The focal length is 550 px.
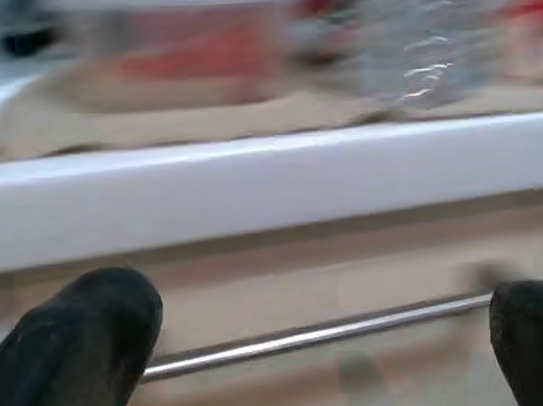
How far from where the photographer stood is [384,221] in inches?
11.37

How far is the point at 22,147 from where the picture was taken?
24.8cm

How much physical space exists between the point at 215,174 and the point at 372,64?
0.108 meters

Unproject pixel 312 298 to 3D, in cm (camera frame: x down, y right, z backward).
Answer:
(5.2, 2.2, -29.3)

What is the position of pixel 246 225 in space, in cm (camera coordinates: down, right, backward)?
(1.1, -1.2, -25.4)

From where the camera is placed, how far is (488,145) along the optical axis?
0.281 metres

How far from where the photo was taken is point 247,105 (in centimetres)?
29.5

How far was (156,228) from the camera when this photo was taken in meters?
0.241

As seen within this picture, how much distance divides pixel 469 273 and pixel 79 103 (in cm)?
24.3

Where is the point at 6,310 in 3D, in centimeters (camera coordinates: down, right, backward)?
(4.9, -12.0, -24.6)

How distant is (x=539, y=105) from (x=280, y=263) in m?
0.161

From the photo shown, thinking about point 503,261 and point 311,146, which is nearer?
point 311,146

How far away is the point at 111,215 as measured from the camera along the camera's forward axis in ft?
0.768

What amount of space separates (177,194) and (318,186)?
6.6cm

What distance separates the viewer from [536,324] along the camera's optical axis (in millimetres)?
85

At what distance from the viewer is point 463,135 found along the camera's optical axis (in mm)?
276

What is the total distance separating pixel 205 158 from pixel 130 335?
15.8 centimetres

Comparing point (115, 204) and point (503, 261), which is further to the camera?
point (503, 261)

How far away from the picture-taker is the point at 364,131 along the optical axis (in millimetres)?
266

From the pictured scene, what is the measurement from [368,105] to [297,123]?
0.135ft

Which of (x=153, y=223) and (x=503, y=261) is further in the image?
(x=503, y=261)
